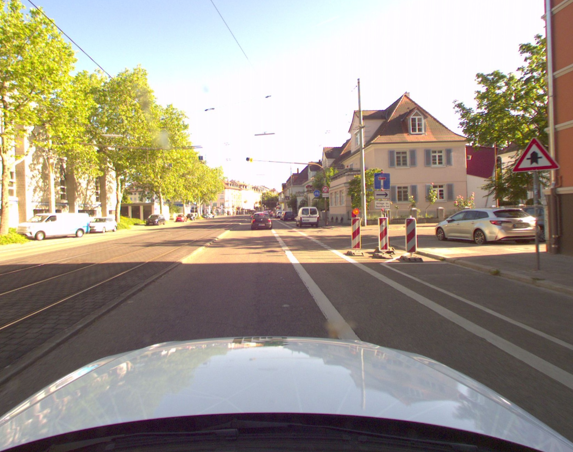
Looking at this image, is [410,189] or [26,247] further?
[410,189]

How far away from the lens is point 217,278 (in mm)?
7536

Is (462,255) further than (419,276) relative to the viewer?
Yes

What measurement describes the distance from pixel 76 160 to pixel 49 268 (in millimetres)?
25374

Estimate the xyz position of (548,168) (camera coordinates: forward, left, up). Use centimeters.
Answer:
(782, -564, 126)

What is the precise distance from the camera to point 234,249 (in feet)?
42.9

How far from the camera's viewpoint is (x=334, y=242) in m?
15.6

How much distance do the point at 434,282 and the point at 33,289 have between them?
8.03 metres

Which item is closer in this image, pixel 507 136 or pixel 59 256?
pixel 59 256

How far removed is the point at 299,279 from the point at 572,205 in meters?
7.54

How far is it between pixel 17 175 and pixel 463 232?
106 ft

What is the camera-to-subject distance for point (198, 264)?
9461 millimetres

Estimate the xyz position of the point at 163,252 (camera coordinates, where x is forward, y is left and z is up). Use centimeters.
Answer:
(1157, 443, -93)

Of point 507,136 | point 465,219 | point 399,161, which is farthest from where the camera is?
point 399,161

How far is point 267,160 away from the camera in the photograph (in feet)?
90.6

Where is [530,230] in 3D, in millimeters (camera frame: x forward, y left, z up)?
(12643, -8462, -104)

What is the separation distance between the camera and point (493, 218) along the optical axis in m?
13.0

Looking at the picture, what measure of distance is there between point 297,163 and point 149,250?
18.3m

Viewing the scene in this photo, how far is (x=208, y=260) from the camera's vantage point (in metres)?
10.4

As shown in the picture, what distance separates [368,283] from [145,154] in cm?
3005

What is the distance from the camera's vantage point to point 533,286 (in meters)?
7.05

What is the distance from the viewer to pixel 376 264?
961 cm

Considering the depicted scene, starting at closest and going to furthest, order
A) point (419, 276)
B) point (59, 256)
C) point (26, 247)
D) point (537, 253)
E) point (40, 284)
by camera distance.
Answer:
point (40, 284)
point (419, 276)
point (537, 253)
point (59, 256)
point (26, 247)
